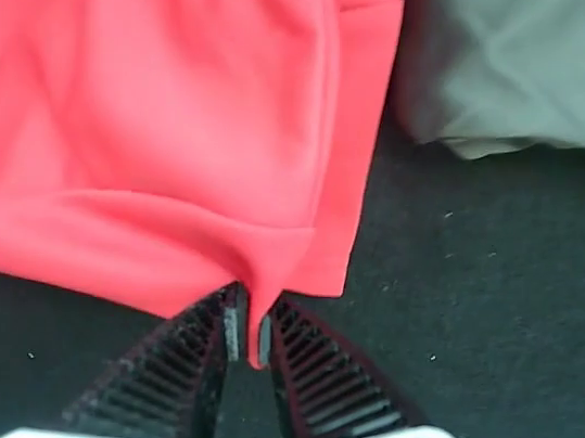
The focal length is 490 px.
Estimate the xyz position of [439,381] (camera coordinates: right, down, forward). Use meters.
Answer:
(0.062, 0.069, 0.209)

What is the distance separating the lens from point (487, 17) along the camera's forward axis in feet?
0.409

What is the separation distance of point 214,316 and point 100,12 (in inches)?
3.49

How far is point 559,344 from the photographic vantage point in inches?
7.87

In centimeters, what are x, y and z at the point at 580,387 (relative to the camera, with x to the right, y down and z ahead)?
(12.2, 7.1, 20.8)

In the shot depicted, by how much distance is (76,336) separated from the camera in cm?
20.1

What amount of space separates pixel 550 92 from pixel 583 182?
0.058 meters

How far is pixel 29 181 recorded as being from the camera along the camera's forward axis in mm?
149

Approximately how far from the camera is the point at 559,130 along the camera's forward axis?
0.434 ft

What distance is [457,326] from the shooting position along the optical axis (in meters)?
0.197

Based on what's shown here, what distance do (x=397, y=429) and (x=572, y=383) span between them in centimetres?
16.2

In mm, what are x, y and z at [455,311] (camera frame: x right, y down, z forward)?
(64, 37, 194)

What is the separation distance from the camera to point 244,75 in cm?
13.8

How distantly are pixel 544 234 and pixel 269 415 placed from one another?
0.136 metres

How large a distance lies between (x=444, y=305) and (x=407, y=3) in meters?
0.113

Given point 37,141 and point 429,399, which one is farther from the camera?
point 429,399

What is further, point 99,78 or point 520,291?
point 520,291

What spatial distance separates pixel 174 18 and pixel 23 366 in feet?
0.530

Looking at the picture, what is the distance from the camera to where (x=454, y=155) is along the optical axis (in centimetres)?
16.9

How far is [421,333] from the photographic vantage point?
19.9 centimetres

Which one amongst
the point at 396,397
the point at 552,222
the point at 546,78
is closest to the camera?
the point at 396,397

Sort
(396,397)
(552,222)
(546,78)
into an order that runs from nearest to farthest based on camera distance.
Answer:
(396,397)
(546,78)
(552,222)

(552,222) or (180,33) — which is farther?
(552,222)
